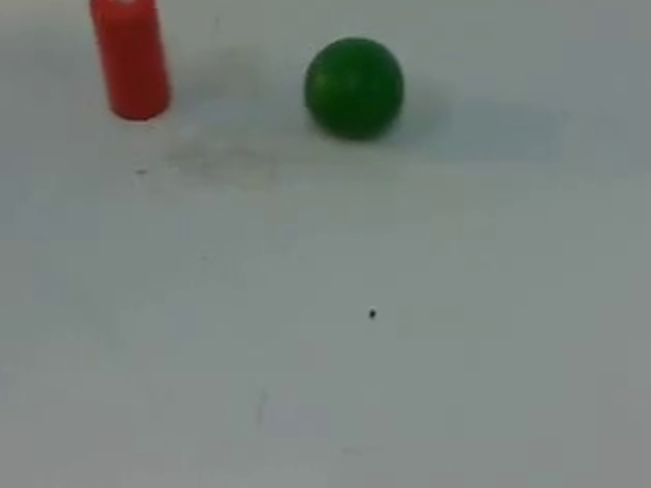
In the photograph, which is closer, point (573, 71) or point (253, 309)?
point (253, 309)

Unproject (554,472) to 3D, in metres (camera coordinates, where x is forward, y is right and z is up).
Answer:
(0.448, 0.082, -0.082)

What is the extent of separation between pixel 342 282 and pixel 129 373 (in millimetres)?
93

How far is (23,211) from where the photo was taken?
1.789 feet

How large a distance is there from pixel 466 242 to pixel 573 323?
0.058 metres

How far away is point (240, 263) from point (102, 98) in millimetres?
125

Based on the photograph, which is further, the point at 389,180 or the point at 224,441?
the point at 389,180

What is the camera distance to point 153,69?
1.847 feet

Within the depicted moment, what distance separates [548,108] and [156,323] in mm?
208

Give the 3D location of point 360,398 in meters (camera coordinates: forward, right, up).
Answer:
(0.473, 0.013, -0.058)

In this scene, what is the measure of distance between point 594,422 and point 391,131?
6.81 inches

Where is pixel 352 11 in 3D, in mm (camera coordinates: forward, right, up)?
(628, 13, 115)

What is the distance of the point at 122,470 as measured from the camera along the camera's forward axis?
17.94 inches

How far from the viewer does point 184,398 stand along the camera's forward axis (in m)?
0.476

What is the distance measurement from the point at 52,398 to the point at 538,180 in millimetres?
224

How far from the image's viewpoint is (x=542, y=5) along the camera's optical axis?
2.054 ft

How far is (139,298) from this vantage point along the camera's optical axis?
510 mm

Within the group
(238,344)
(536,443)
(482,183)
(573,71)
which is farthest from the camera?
(573,71)

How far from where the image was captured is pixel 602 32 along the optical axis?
2.002 ft

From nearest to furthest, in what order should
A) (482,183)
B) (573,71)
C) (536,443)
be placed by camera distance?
(536,443)
(482,183)
(573,71)

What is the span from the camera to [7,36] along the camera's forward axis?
2.049 ft

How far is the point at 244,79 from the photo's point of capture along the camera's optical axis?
0.597m

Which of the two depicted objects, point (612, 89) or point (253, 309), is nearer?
point (253, 309)
